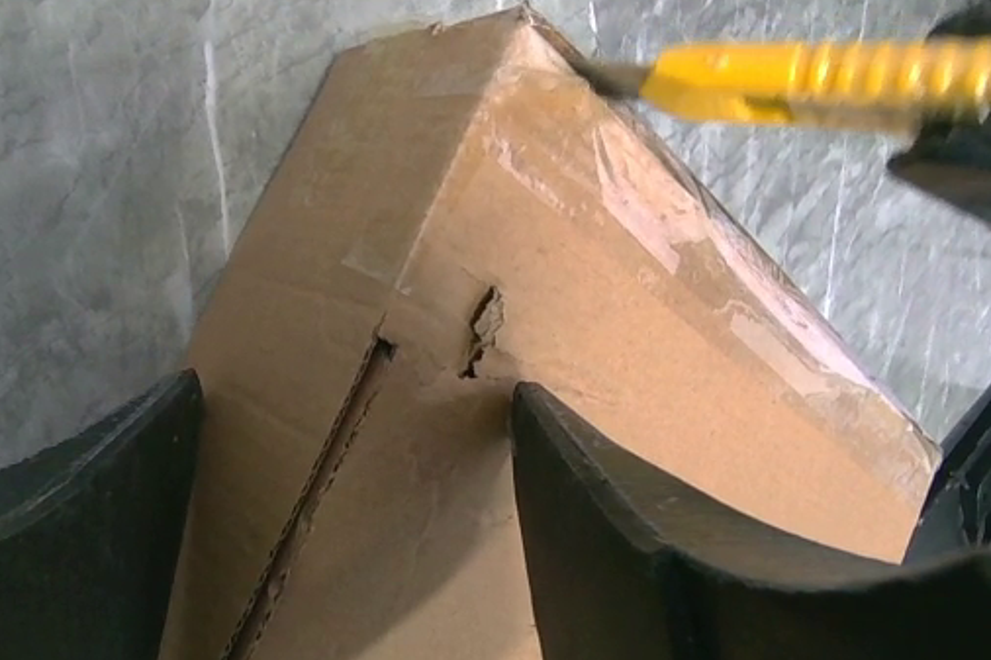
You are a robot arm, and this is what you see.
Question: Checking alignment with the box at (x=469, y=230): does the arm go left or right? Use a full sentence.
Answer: To line up with the box at (x=469, y=230), the gripper must shift right.

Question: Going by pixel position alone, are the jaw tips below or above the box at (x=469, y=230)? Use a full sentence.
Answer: The jaw tips appear below the box at (x=469, y=230) in the shot.

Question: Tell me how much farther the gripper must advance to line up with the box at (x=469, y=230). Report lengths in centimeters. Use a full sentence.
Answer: In the gripper's forward direction, the gap from the tips to the box at (x=469, y=230) measures 1.3 centimeters.

